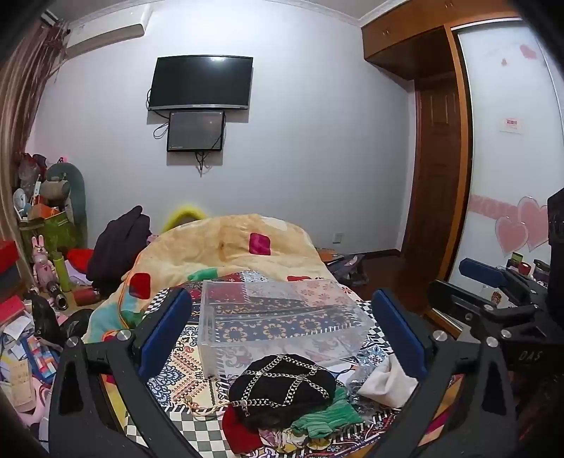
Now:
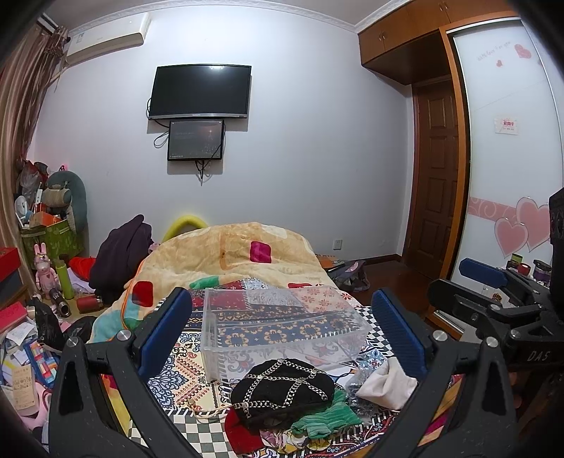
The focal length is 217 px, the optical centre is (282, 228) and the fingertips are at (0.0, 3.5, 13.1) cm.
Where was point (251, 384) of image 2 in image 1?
[250, 380]
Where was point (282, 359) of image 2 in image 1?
[282, 355]
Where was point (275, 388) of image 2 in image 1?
[275, 386]
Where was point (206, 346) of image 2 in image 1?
[204, 340]
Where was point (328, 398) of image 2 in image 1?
[329, 396]
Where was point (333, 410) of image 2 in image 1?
[335, 409]
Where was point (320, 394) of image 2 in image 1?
[321, 392]
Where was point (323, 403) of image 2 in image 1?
[324, 402]
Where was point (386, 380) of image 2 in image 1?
[388, 378]
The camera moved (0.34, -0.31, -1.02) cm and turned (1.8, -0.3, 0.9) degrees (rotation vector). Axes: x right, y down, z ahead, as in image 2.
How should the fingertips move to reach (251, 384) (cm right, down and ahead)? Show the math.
In image 1: (250, 380)
Lens distortion: too large to triangulate
Depth by eye ≈ 19.9 cm
Right of the camera ≈ -3.5 cm
Down from the camera ≈ 17.8 cm
Offset = (right, down, depth) - fingertips = (-3.5, 17.8, 19.9) - (0.0, 3.5, 13.1) = (-3.5, 14.3, 6.8) cm
If I closed now, would that point be between the fingertips? no
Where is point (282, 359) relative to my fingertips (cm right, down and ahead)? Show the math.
In image 1: (282, 355)
Lens distortion: too large to triangulate
Depth by eye ≈ 26.0 cm
Right of the camera ≈ 0.0 cm
Down from the camera ≈ 18.2 cm
Offset = (right, down, depth) - fingertips = (0.0, 18.2, 26.0) - (0.0, 3.5, 13.1) = (0.0, 14.7, 12.9) cm
If I closed now, would that point be between the fingertips? no
